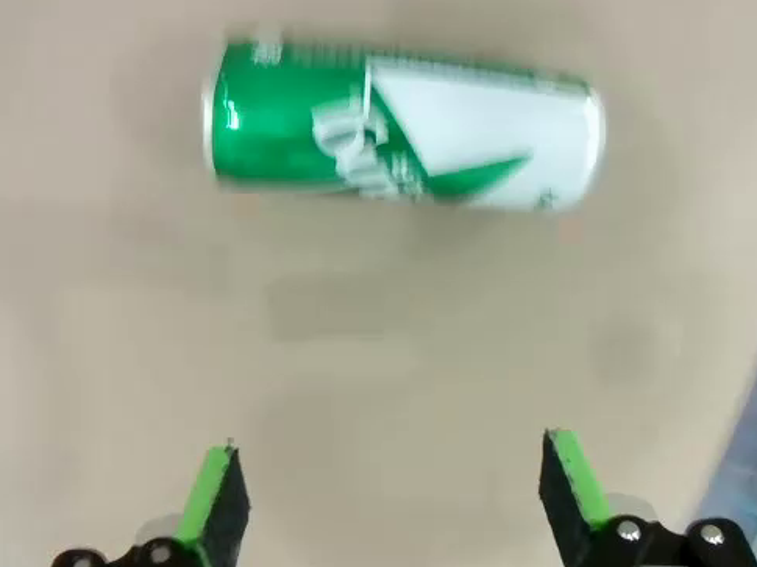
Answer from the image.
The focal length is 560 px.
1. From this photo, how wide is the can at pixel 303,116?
47 millimetres.
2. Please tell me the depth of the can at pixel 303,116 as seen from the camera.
162 millimetres.
